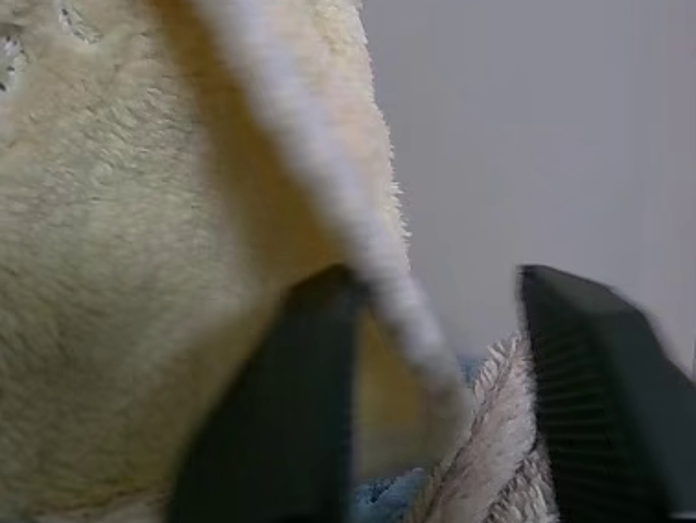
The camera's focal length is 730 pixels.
What's the depth to the surface at <586, 280>? Answer in a sentence. Answer: From the viewpoint of this photo, the surface at <586, 280> is 9.3 centimetres away.
Quick one: depth of the surface at <148, 168>? Answer in a sentence. Answer: Along the camera's viewing axis, the surface at <148, 168> is 8.9 centimetres out.
distance camera the surface at <105, 330>
Answer in a sentence. Answer: The camera depth at the surface at <105, 330> is 9.1 centimetres.
Find the depth of the surface at <45, 393>. Answer in a sentence. Answer: The surface at <45, 393> is at a depth of 8.7 centimetres.
